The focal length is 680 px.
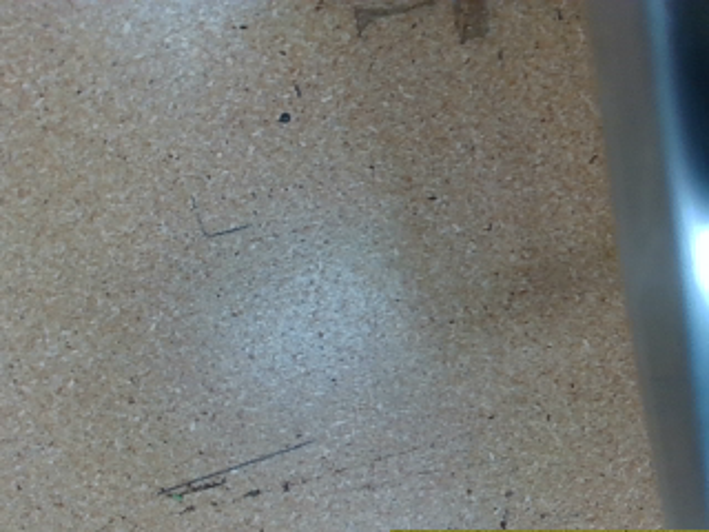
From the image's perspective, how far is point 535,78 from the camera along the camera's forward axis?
0.242m

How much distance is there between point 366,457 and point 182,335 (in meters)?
0.083

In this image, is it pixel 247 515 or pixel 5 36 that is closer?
pixel 5 36

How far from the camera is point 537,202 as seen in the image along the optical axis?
0.248 m

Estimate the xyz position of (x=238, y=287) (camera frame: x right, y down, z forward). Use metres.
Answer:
(-0.046, 0.009, 0.246)

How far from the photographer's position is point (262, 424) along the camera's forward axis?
0.832 ft

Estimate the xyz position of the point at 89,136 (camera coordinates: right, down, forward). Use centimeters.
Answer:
(-9.5, -4.4, 23.7)

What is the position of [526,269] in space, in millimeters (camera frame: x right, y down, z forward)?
(60, 2, 251)

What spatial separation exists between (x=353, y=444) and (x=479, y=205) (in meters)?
0.101

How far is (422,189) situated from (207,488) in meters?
0.137

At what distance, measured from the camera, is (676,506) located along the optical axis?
0.265m

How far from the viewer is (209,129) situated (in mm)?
238

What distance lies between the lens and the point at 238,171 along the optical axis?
241 mm

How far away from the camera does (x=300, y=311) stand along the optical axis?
0.816 ft

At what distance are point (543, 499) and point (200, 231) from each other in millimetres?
165

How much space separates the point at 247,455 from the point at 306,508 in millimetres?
31

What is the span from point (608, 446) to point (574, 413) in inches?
0.75

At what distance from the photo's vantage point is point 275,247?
24.5cm

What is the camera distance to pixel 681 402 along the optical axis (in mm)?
260
